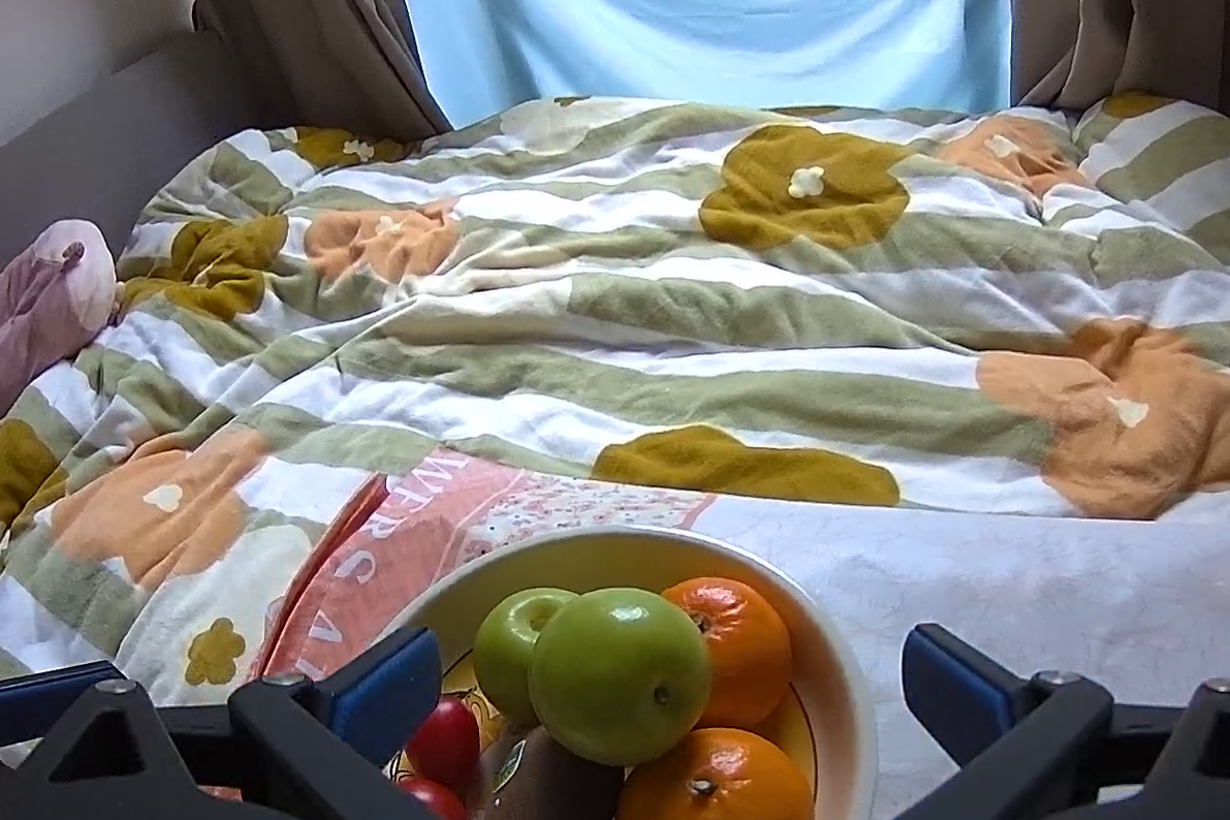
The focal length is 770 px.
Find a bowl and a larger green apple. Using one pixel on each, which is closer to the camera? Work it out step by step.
Bowl: at (829, 742), depth: about 25.0 cm
Larger green apple: at (623, 666), depth: about 21.0 cm
Compare the depths: 21.0 < 25.0
Closer: larger green apple
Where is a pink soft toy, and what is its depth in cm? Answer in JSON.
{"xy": [49, 298], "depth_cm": 75.8}
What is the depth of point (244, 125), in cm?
129.5
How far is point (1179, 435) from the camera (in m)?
0.554
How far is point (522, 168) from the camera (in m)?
1.129
